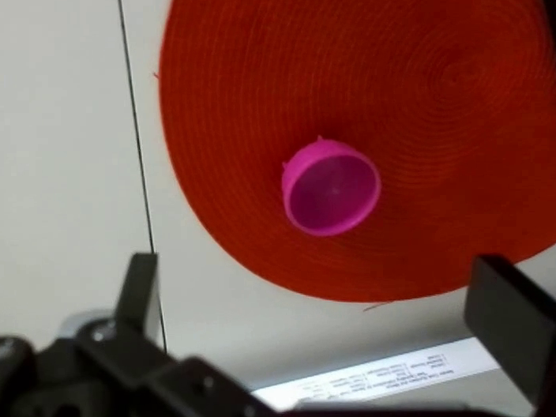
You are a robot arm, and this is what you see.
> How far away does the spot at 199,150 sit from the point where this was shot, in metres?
approx. 0.346 metres
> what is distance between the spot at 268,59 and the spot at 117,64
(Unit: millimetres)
approx. 84 millimetres
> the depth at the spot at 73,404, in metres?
approx. 0.109 metres
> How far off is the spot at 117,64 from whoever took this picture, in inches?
approx. 12.1 inches
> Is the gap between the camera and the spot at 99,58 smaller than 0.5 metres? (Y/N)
Y
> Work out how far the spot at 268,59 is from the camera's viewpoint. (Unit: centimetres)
approx. 32.8 centimetres
